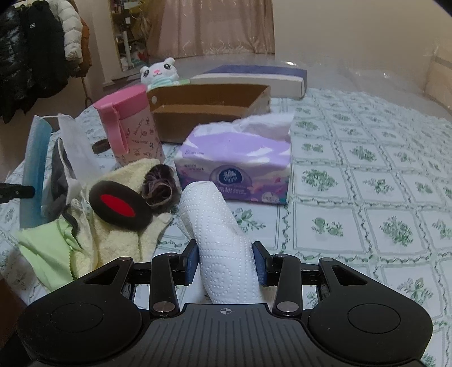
Operator: Of the yellow towel near (119, 240) and the white plush cat near (158, 72), which lies nearer to the camera?
a. the white plush cat
b. the yellow towel
Robot: b
Operator: The dark scrunchie near (157, 188) width?
a. 5 centimeters
b. 8 centimeters
Robot: a
Operator: Camera-to-white paper-towel roll near (217, 226) range?
a. 13 centimeters
b. 24 centimeters
c. 7 centimeters
d. 4 centimeters
Robot: a
Operator: Depth check: which is nearer the camera, the tablecloth near (367, 183) or the flat blue-white box near (254, 78)?
a. the tablecloth
b. the flat blue-white box
Robot: a
